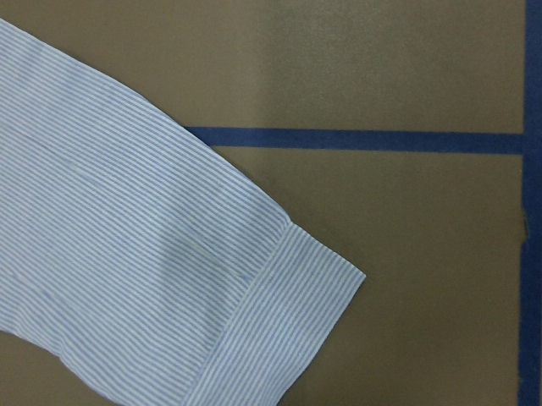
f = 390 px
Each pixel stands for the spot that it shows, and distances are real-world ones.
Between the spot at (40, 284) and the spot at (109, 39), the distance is 13.7 centimeters.
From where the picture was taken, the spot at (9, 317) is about 20.7 centimeters away.
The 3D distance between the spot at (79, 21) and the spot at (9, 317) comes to 16.5 centimeters.
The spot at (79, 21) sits 21.5 centimeters from the camera.
